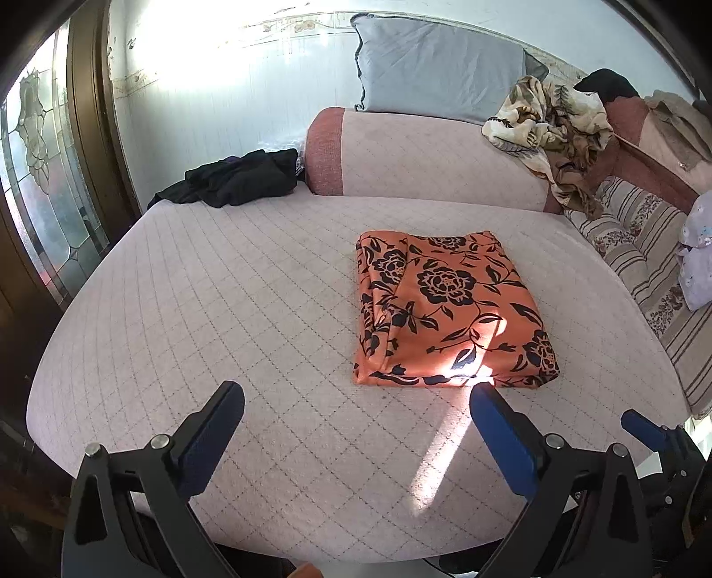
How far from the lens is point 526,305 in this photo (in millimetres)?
312

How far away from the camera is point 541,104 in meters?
0.545

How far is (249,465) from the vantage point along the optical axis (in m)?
0.215

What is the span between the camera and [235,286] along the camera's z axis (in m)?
0.405

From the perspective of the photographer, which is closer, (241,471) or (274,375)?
(241,471)

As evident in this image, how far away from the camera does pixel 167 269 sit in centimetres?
44.3

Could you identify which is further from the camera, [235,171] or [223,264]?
[235,171]

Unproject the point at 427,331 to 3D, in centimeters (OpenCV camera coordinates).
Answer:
(7.7, 2.7, 28.0)

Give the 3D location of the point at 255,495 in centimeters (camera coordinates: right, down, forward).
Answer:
(-9.1, 17.4, 19.5)

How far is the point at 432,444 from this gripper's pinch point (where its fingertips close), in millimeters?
163

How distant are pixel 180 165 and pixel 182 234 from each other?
0.667 m

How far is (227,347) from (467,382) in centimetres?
28.8

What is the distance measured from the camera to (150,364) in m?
0.288

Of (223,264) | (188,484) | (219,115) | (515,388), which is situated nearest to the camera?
(188,484)

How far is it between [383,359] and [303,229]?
37.4cm

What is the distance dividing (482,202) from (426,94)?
37.5cm

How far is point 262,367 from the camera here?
0.984ft

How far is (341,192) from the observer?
69.4cm

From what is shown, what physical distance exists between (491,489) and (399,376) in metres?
0.153

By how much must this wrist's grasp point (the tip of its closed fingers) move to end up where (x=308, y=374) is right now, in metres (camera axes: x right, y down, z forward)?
(-0.052, 0.042, 0.166)

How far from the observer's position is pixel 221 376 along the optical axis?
0.287m

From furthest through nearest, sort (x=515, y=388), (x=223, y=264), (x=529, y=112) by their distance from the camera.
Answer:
(x=529, y=112), (x=223, y=264), (x=515, y=388)

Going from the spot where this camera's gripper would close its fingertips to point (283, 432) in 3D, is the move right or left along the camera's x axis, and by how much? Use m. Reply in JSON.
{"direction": "left", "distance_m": 0.070}

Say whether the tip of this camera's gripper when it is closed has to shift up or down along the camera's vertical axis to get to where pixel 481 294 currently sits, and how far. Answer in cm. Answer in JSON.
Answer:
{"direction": "up", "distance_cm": 4.8}

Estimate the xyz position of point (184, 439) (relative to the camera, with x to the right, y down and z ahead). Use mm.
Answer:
(-53, 42, 66)

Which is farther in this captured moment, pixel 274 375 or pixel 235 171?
pixel 235 171

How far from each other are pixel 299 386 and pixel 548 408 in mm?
295
